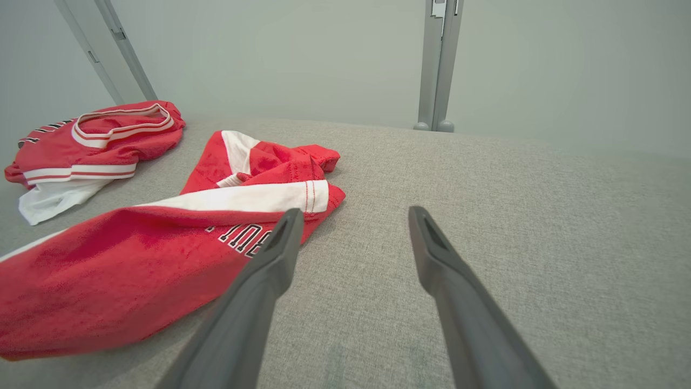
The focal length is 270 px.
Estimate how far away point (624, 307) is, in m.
0.156
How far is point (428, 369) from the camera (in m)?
0.143
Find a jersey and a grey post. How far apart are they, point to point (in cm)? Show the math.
Jersey: at (92, 140), depth ≈ 31.5 cm
Grey post: at (444, 65), depth ≈ 56.1 cm
Offset across the image ≈ 56.5 cm
Depth offset = 56.1 - 31.5 = 24.6 cm
Distance = √(offset across the image² + depth offset²) = √(56.5² + 24.6²) = 61.6 cm
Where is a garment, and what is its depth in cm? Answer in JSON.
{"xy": [134, 260], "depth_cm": 14.8}
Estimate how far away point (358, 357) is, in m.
0.150
